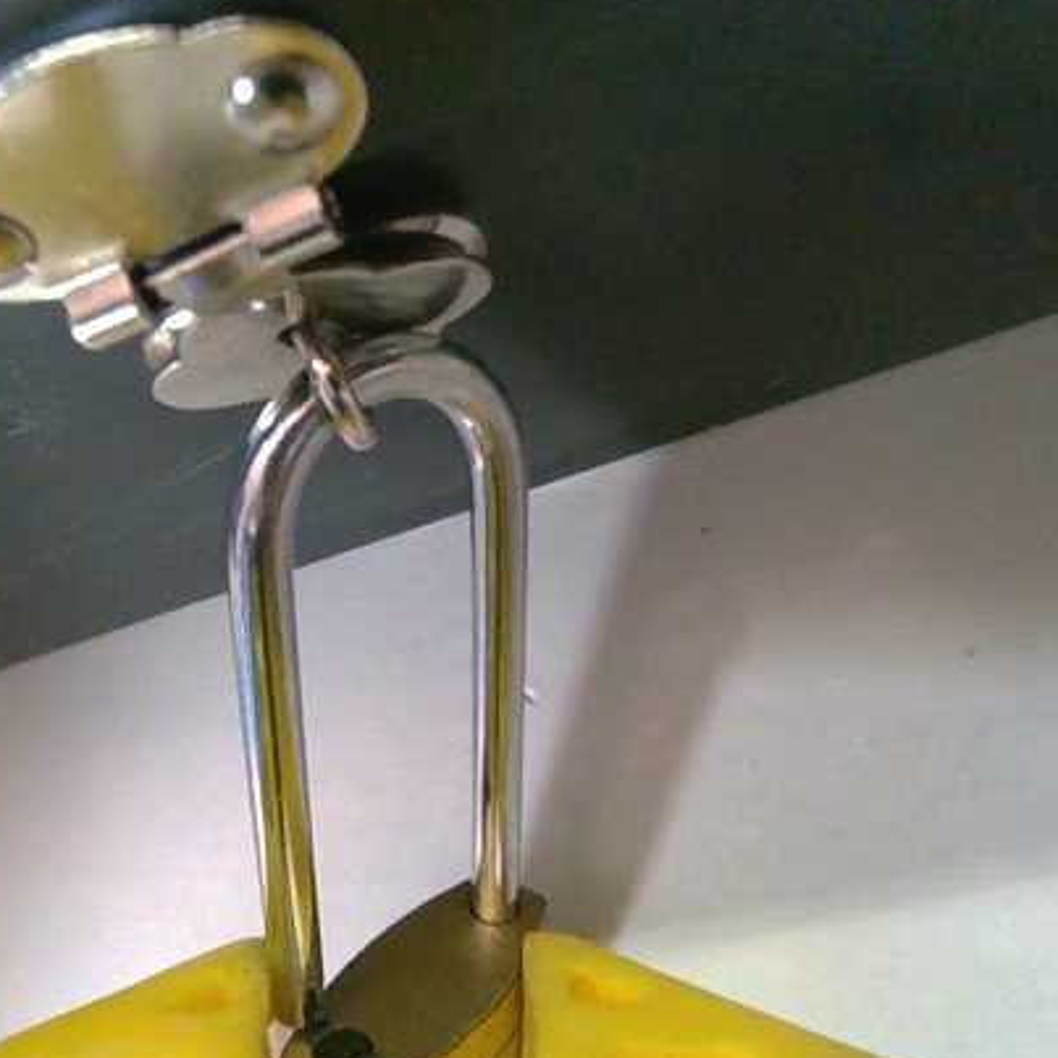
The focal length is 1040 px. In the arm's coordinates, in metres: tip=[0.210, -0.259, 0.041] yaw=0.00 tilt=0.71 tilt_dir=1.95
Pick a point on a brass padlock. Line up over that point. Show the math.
Brass padlock: pixel (426, 1033)
Spot straight below the gripper: (406, 989)
Error right in the picture ~ 0.005 m
Error up in the picture ~ -0.002 m
Picture right, in the arm's axes = (cos(yaw), sin(yaw)) = (cos(0.00), sin(0.00)) = (1.000, 0.000)
Picture up, in the arm's axes = (-sin(yaw), cos(yaw)) = (0.000, 1.000)
Move = error right * picture right + error up * picture up = 0.005 * (1.000, 0.000) + (-0.002) * (0.000, 1.000) = (0.005, -0.002) m
New position = tip + move = (0.210, -0.259) + (0.005, -0.002) = (0.215, -0.261) m
Length of the move = sqrt(0.005**2 + (-0.002)**2) = 0.005 m
Already lined up (within 0.02 m)? 0.005 < 0.02, so yes
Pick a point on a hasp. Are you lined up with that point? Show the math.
Hasp: pixel (137, 166)
Spot straight below the gripper: (406, 989)
Error right in the picture ~ 0.004 m
Error up in the picture ~ 0.047 m
Picture right, in the arm's axes = (cos(yaw), sin(yaw)) = (cos(0.00), sin(0.00)) = (1.000, 0.000)
Picture up, in the arm's axes = (-sin(yaw), cos(yaw)) = (0.000, 1.000)
Move = error right * picture right + error up * picture up = 0.004 * (1.000, 0.000) + 0.047 * (0.000, 1.000) = (0.004, 0.047) m
New position = tip + move = (0.210, -0.259) + (0.004, 0.047) = (0.214, -0.212) m
Length of the move = sqrt(0.004**2 + 0.047**2) = 0.047 m
Lined up (within 0.02 m)? 0.047 >= 0.02, so no
